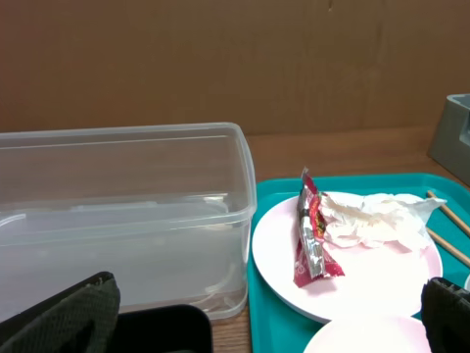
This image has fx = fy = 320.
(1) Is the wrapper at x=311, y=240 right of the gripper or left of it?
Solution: right
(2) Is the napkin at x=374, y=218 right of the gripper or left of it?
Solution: right
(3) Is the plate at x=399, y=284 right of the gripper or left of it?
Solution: right
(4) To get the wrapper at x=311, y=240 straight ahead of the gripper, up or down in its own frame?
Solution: down
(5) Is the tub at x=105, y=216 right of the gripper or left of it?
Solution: left
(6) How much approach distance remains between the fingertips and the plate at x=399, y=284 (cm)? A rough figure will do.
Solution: about 16cm
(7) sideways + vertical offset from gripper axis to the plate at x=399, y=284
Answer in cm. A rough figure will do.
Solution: right by 12cm, down by 15cm
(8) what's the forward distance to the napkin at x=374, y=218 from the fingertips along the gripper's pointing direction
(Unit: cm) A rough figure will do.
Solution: about 22cm
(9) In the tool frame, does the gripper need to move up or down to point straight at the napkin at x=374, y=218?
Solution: down
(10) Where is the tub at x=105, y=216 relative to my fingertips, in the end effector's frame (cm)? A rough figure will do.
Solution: left by 20cm, down by 14cm, forward by 25cm
